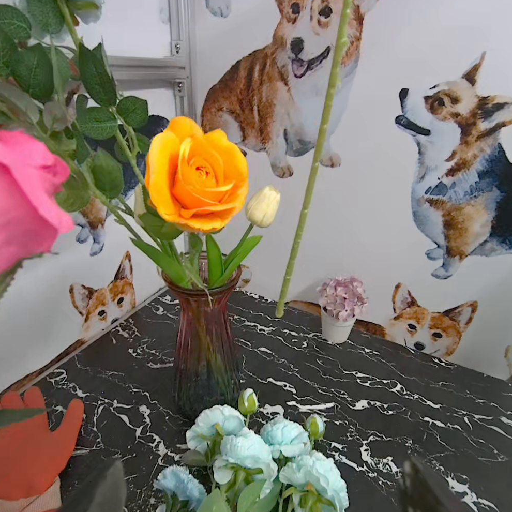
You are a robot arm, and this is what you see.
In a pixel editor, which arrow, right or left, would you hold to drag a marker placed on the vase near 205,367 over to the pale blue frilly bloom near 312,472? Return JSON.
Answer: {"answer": "right"}
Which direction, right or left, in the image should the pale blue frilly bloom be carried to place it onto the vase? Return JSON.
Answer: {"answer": "left"}
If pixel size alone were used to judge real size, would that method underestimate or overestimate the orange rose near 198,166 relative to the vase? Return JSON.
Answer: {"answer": "overestimate"}
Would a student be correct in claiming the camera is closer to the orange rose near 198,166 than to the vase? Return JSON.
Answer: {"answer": "yes"}
